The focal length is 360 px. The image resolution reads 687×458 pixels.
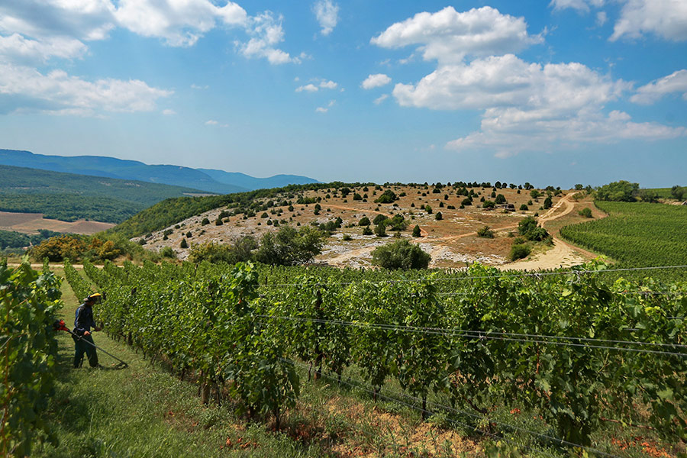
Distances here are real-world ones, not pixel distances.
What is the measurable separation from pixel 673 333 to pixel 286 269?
24.7m

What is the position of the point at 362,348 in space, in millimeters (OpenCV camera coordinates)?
(370, 2364, 7074)

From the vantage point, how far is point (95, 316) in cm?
1714

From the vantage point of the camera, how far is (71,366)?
8.80 m

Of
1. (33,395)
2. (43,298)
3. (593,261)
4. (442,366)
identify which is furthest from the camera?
(442,366)

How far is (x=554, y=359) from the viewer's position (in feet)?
15.1

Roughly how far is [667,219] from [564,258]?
86.5ft

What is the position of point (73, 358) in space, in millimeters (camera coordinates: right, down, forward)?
(-7388, 3542, 9789)

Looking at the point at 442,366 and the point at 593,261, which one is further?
the point at 442,366

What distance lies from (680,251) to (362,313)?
40679 millimetres

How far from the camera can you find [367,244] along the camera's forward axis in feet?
142

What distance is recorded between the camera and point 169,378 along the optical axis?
7.48m

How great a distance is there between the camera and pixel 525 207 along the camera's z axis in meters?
58.2

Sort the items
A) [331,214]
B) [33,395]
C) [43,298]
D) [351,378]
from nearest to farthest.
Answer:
[33,395]
[43,298]
[351,378]
[331,214]

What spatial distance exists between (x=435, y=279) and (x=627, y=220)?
54961 millimetres

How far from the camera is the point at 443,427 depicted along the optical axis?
5.54 meters

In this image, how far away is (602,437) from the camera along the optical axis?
5156mm

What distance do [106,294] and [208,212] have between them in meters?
66.1

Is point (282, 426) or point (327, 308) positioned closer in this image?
point (282, 426)

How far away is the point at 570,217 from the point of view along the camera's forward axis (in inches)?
2029

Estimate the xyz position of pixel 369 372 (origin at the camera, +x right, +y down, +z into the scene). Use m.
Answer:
(0.50, 2.80, 6.98)

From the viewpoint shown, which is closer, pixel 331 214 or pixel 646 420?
pixel 646 420

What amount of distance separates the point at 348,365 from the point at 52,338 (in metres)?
5.61
